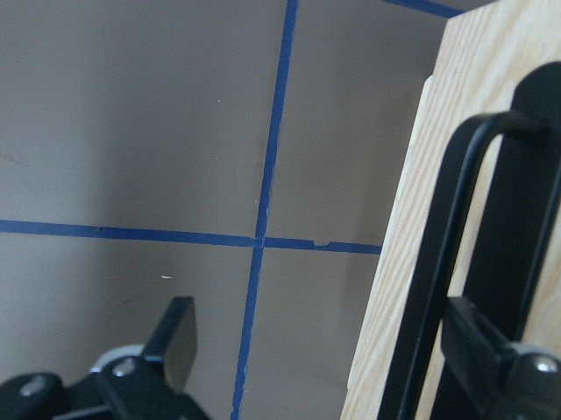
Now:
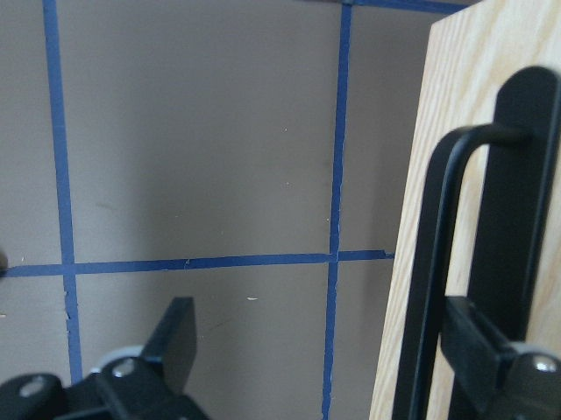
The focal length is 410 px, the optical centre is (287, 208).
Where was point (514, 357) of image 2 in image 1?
on the gripper
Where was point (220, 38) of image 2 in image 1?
out of view
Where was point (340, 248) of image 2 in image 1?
[267, 234]
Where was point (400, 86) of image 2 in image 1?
[344, 72]
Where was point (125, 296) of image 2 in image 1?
[23, 260]
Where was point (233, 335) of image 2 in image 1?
[142, 314]
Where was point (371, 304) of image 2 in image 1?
[294, 296]
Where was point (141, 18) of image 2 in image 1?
out of view
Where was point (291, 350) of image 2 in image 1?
[204, 336]
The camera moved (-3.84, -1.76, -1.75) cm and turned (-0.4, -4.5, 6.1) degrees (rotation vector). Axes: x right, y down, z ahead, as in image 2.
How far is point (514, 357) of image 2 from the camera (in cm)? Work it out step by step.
Same point in image 1: it moves with the camera, so can't triangulate
Depth by eye ≈ 10.6 cm
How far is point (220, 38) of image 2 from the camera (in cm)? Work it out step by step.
Same point in image 1: out of view, so can't triangulate
Depth by eye ≈ 34.5 cm
